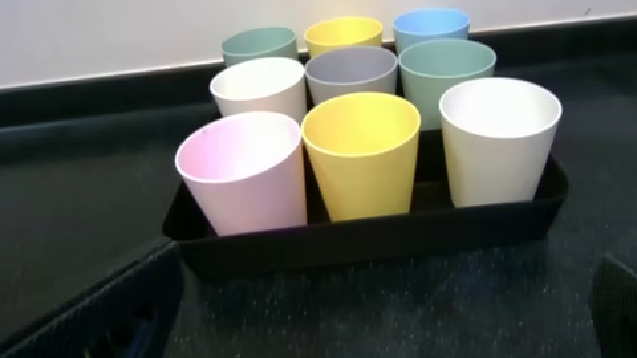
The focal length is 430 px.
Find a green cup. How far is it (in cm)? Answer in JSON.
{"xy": [439, 61], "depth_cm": 36.9}
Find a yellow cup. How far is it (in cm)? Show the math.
Pixel: (362, 125)
Endpoints: (357, 93), (371, 215)
Apparent span = √((371 − 357)² + (215 − 93)²) = 123 px
Real span ≈ 8.1 cm
Depth = focal length × real span / apparent span = 430 × 8.1 / 123 = 28.3 cm
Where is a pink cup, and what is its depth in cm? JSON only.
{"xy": [238, 158], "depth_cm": 28.4}
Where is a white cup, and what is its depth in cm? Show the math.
Pixel: (500, 112)
Endpoints: (497, 78), (510, 201)
Apparent span = √((510 − 497)² + (201 − 78)²) = 124 px
Real span ≈ 8.2 cm
Depth = focal length × real span / apparent span = 430 × 8.2 / 124 = 28.4 cm
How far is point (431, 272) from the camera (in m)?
0.270
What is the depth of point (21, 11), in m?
0.433
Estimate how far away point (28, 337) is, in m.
0.060
